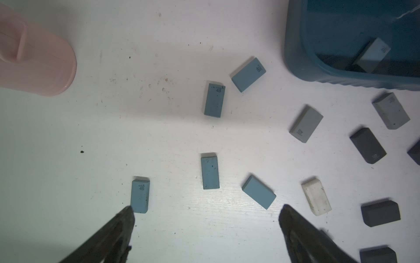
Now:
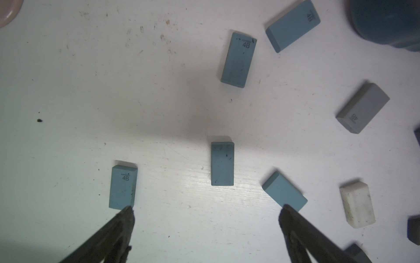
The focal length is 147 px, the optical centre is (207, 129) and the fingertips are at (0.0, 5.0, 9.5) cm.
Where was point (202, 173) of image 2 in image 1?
[196, 181]
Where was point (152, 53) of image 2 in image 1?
[157, 100]
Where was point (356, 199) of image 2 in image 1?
[313, 192]
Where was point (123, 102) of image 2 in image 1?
[138, 134]
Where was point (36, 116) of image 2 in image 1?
[80, 148]
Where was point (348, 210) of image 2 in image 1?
[309, 201]
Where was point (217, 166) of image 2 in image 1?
[206, 175]
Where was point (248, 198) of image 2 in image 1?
[233, 198]
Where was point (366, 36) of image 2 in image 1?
[298, 77]
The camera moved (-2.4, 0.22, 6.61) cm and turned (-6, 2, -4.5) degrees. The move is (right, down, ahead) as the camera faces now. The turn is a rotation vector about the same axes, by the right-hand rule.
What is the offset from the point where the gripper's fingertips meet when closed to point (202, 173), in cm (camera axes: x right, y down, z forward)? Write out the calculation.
Match in image 1: (196, 181)
Lens distortion: small
Without the rotation = (196, 181) rotated by (6, -2, 4.5) degrees = (188, 163)
Shift in x = 188 - 202 = -14 px
Pixels from centre = 188 - 207 = -19 px
Depth = (focal length * move right - pixels from centre * move ahead) / shift = (147 * (-2.4) - (-19) * 6.61) / (-14) = (-352.8 - (-125.59)) / (-14) = -227.21 / (-14) = 16.2 cm
Right of the camera: about -0.7 cm
Down from the camera: about 4.5 cm
Offset = (right, down, depth) - fingertips = (-0.7, 4.5, 16.2) - (0.0, 5.0, 9.5) = (-0.7, -0.5, 6.7) cm
Would closing now pinch that exact spot? no
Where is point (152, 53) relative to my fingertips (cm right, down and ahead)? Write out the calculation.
Match in image 1: (157, 100)
Lens distortion: small, but non-square pixels can throw off triangulation
Estimated depth: about 15.2 cm
Right of the camera: about -5.8 cm
Down from the camera: about -7.4 cm
Offset = (right, down, depth) - fingertips = (-5.8, -7.4, 15.2) - (0.0, 5.0, 9.5) = (-5.8, -12.4, 5.7) cm
Would closing now pinch that exact spot? no
